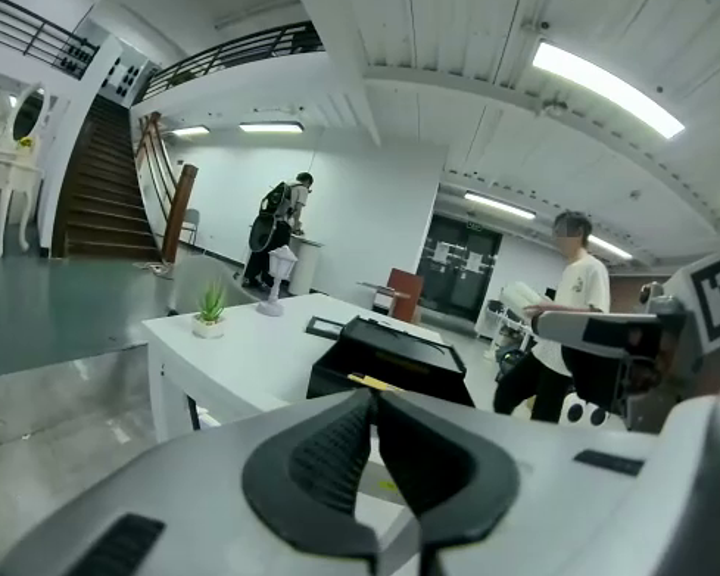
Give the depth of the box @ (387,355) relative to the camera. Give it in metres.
Depth: 0.394 m.
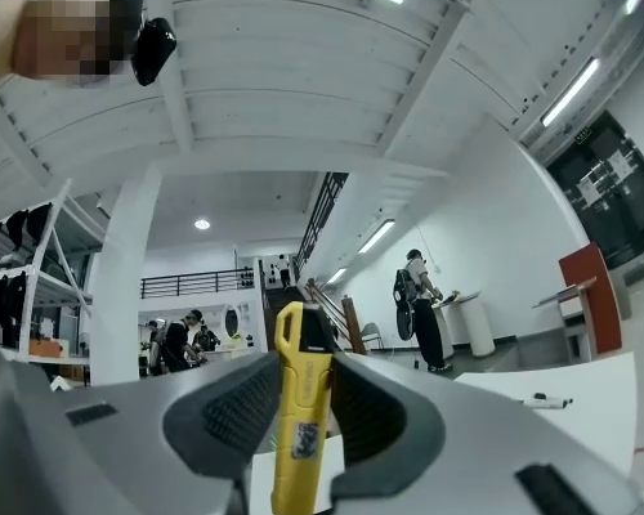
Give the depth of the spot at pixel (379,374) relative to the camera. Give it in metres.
Depth: 0.080 m.
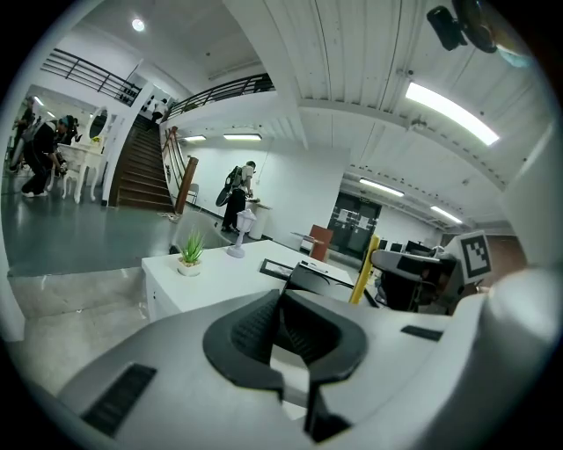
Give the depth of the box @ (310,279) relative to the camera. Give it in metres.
Depth: 0.351 m.
